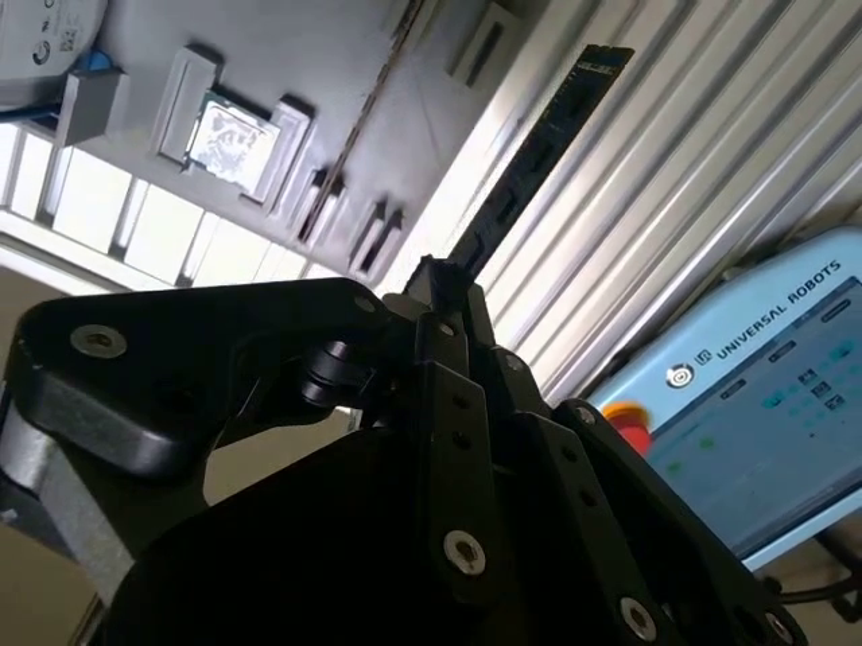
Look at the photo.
Question: Tell me the distance from the viewpoint to the ram at column 538, row 148. Tell me briefly.
Answer: From the lens, the ram at column 538, row 148 is about 5.8 in away.

Question: How long is the ram at column 538, row 148, measured along its longest visible side? Tell me briefly.
Answer: The maximum extent of the ram at column 538, row 148 is roughly 2.8 in.

